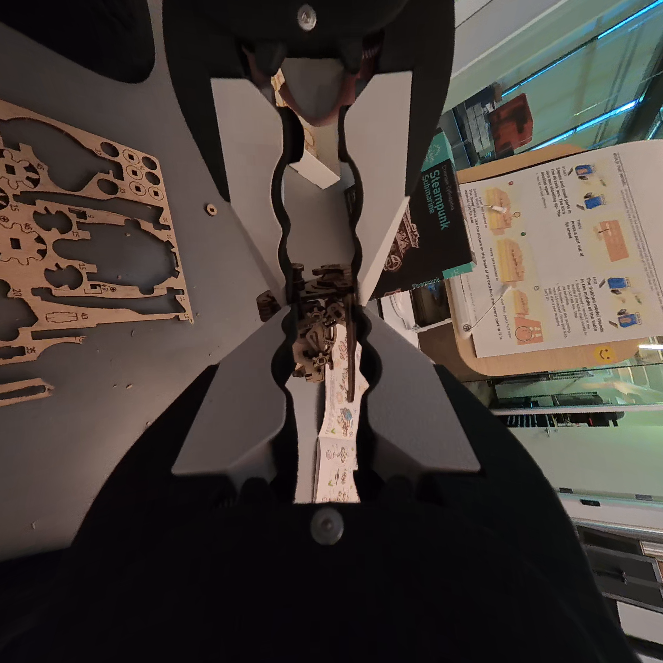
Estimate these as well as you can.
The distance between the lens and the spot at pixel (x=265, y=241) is 12.9 cm.
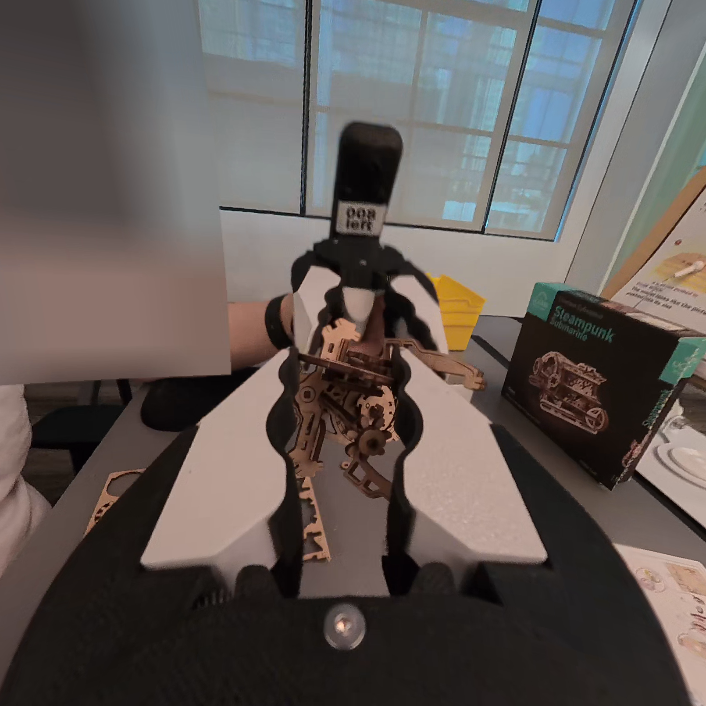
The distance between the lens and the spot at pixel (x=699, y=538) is 32.1 cm.
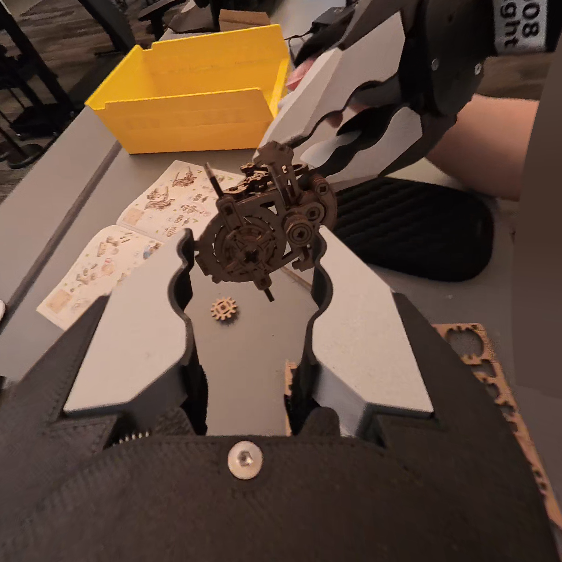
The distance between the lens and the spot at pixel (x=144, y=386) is 6.6 cm.
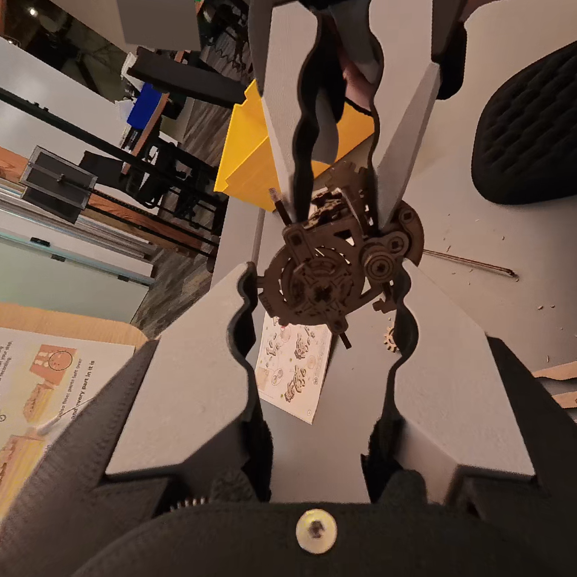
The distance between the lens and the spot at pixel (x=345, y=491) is 29.2 cm.
